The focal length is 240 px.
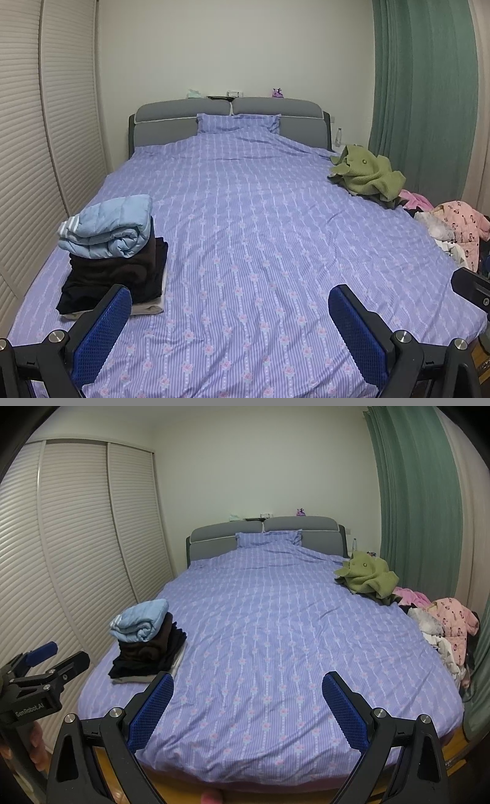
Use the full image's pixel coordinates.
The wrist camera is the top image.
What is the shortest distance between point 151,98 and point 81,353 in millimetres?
2479

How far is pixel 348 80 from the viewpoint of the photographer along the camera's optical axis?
217.3cm

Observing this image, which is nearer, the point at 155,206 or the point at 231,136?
the point at 155,206

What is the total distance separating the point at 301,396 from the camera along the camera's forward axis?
1.228 feet

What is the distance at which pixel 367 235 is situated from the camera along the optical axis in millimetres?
888

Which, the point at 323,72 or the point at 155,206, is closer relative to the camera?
the point at 155,206

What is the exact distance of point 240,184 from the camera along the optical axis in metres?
1.25

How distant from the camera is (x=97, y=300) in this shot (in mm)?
484

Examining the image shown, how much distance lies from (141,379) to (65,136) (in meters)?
1.90

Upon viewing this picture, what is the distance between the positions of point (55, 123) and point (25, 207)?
0.70m

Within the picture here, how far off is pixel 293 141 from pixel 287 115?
39.3cm

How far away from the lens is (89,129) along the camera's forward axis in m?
1.90

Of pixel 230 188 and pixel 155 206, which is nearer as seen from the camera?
pixel 155 206

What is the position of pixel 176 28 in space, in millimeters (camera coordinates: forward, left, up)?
(1845, 635, 1702)

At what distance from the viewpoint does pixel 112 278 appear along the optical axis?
1.675 feet

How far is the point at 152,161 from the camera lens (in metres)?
1.61

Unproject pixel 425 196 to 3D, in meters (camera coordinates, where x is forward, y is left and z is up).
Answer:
(1.656, -1.583, 0.053)
